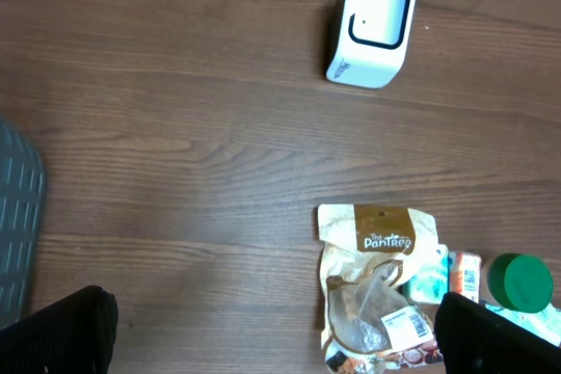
Considering only width, is the green lid too wide to pass between fingers opened to 0.04 m? yep
In this wrist photo, which way must the green lid be shifted sideways to sit at the horizontal centre? left
